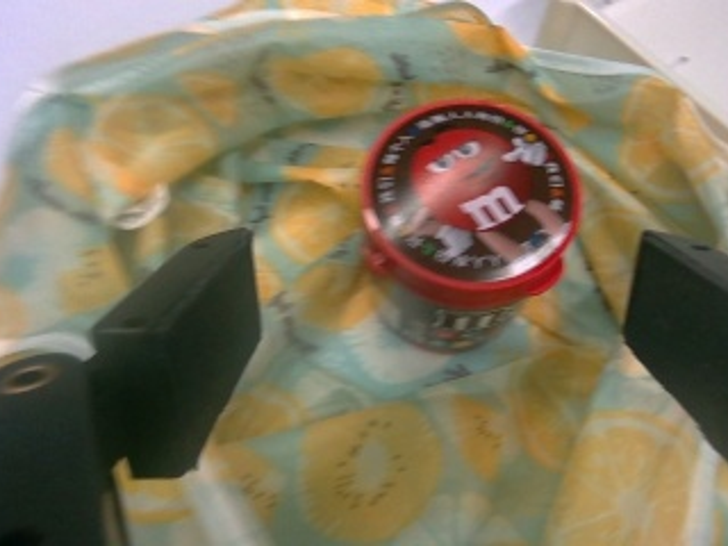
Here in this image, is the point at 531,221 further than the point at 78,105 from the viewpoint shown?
No

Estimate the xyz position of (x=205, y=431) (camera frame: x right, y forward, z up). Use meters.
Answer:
(-0.026, 0.083, -0.026)

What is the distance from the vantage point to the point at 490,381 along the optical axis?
7.22 inches

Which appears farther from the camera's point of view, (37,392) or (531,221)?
(531,221)

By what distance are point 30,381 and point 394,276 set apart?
0.292 feet

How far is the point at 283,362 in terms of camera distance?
188mm

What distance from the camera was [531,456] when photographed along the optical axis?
0.172 metres

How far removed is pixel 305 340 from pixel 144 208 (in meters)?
0.073

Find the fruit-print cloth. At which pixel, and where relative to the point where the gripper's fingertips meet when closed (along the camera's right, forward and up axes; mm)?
(383, 453), offset (-14, 46, -55)

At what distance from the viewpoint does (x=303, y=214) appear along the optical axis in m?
0.218

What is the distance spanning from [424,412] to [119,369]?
11.1cm

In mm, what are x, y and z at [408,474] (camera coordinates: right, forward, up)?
(15, 158, -65)

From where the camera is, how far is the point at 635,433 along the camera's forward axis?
0.449 ft

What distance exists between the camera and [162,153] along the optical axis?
18.4 centimetres

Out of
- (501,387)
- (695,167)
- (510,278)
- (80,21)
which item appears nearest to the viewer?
(510,278)

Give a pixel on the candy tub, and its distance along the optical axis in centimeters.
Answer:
(469, 228), 13.2 centimeters

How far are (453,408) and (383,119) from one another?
0.131 m

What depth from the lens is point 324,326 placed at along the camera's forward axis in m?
0.195

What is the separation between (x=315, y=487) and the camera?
0.488 ft
